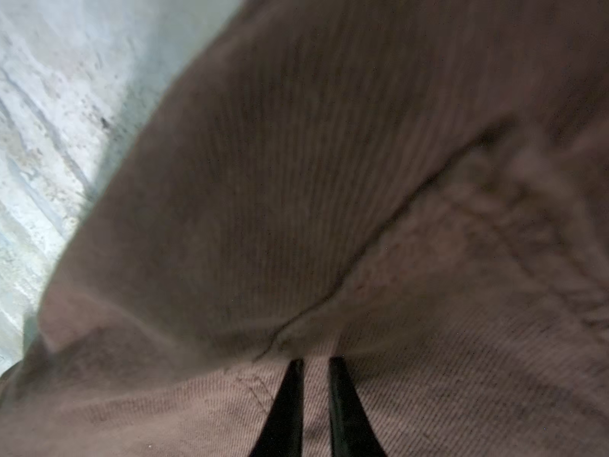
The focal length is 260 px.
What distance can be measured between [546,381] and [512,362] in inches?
0.42

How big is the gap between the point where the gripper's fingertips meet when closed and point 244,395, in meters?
0.033

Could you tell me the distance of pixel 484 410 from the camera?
0.078 meters

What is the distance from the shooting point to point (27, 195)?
4.33 inches

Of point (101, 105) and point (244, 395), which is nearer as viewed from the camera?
point (101, 105)

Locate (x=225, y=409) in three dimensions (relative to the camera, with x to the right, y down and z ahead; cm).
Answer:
(-3.4, 7.4, 11.4)

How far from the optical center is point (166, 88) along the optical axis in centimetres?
7.6

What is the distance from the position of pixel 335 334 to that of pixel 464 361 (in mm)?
39

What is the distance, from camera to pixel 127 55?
7.5 cm

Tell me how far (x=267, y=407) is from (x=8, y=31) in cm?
14.9

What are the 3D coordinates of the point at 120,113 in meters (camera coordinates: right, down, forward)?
(-0.058, -0.034, 0.083)

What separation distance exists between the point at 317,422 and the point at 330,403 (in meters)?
0.020

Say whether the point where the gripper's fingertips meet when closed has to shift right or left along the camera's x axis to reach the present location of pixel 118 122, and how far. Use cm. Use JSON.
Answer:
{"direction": "left", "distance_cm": 6.2}

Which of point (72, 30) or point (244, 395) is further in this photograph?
point (244, 395)

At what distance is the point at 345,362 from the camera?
0.294ft

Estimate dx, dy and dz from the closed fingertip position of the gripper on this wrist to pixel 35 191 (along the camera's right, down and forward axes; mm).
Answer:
(-111, -63, 13)

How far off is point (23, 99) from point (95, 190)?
0.034 metres

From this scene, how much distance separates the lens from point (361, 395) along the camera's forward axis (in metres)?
0.090

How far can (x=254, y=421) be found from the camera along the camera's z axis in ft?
0.371

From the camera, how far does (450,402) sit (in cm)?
8.1

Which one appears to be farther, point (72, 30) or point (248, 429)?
point (248, 429)

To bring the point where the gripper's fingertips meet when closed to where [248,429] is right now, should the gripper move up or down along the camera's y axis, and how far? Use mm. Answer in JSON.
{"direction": "down", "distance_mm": 35}

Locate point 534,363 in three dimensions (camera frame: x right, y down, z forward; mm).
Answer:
(65, 36, 70)

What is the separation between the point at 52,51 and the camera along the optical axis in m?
0.081

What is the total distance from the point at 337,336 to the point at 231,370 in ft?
0.151
